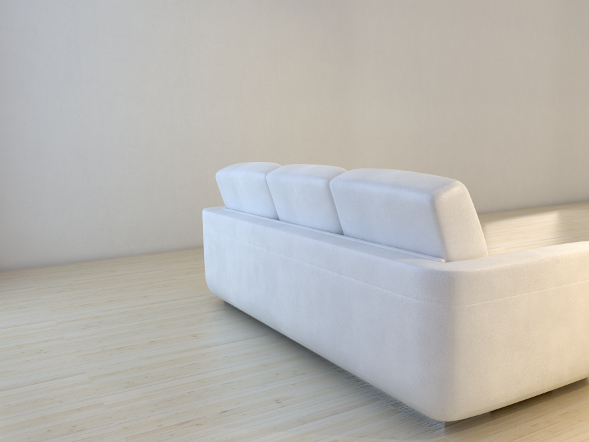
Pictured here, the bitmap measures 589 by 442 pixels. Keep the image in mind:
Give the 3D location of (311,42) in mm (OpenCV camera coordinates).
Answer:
(171, -1755, 5812)

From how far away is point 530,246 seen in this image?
201 inches

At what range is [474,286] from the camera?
6.05 ft

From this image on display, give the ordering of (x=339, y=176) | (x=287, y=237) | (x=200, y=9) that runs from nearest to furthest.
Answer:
(x=339, y=176) → (x=287, y=237) → (x=200, y=9)

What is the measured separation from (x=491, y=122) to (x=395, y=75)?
157 cm

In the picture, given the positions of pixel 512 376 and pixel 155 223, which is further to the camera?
pixel 155 223

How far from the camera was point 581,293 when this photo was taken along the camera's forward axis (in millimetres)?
2102

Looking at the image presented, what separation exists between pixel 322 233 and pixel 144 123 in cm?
302

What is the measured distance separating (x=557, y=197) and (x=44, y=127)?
6.42 m

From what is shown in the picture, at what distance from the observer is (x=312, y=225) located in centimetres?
269

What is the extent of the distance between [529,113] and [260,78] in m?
3.80

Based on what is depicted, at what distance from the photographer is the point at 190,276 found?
14.2ft

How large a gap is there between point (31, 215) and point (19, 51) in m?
1.27

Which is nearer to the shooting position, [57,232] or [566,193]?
[57,232]

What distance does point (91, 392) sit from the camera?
7.76 ft

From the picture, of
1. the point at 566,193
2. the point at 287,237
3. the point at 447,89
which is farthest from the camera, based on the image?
the point at 566,193

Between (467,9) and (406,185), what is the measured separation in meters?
5.49

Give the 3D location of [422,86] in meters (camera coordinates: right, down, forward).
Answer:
(1.42, -1.50, 6.57)

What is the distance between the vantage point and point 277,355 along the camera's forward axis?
107 inches

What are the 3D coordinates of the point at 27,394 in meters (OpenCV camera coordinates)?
(-1.06, 0.69, 2.36)

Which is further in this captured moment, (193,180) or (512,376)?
(193,180)

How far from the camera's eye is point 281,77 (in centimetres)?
569

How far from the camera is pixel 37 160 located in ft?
15.4
